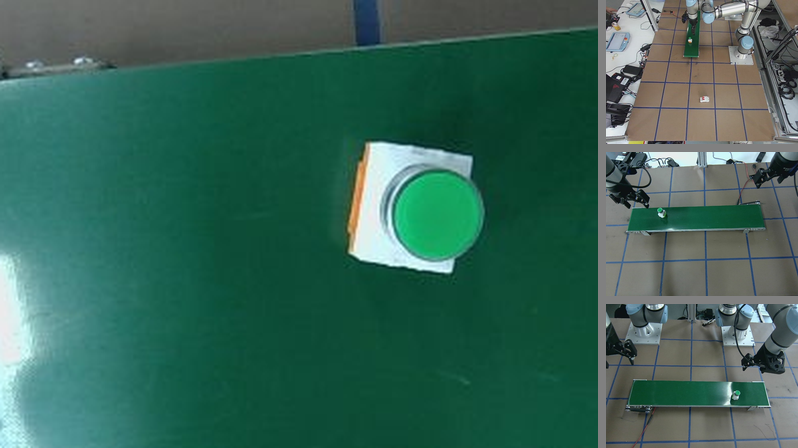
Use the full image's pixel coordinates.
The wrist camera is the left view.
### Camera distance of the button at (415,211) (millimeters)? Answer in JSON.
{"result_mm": 280}

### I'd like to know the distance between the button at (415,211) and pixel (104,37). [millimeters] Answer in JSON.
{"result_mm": 163}

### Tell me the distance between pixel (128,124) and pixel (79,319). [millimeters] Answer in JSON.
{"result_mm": 68}

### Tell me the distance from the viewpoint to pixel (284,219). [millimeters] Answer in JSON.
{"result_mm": 322}

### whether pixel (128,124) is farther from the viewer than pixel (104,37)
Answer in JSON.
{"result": false}

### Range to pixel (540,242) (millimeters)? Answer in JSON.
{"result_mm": 330}

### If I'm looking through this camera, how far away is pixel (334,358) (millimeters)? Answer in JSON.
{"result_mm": 326}

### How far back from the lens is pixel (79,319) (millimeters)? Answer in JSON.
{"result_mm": 318}

